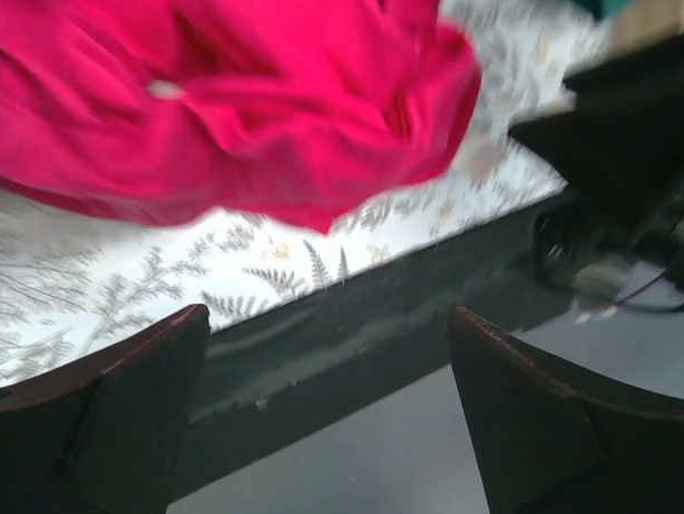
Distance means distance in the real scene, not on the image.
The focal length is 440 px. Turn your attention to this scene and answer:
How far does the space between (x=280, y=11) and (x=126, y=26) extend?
5.9cm

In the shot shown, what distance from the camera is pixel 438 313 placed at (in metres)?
0.366

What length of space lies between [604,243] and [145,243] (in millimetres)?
396

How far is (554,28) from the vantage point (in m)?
0.316

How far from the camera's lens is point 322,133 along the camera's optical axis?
0.572 feet

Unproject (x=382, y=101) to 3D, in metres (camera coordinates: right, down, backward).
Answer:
(0.017, -0.067, -0.191)

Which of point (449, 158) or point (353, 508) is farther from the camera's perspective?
point (353, 508)

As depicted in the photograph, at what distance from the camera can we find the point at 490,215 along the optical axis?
13.84 inches

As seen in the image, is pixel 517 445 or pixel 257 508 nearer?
pixel 517 445

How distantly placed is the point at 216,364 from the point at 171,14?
0.682 ft

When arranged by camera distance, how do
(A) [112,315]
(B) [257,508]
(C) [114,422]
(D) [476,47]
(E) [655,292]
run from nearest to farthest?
(C) [114,422], (A) [112,315], (D) [476,47], (B) [257,508], (E) [655,292]

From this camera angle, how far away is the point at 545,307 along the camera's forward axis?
425 millimetres

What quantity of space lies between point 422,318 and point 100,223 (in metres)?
0.243

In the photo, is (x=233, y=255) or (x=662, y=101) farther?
(x=233, y=255)

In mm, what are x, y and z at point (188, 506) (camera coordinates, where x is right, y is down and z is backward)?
(-116, 188, -323)

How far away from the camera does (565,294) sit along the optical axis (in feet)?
1.412

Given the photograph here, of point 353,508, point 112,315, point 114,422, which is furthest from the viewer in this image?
point 353,508

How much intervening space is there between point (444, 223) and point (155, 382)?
26.5 cm

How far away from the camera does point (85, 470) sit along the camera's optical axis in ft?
0.247

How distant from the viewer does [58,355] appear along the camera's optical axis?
24.4 cm

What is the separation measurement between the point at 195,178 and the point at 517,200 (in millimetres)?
277

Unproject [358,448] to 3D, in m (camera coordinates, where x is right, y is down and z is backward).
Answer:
(0.015, 0.166, -0.381)

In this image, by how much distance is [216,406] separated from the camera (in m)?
0.303
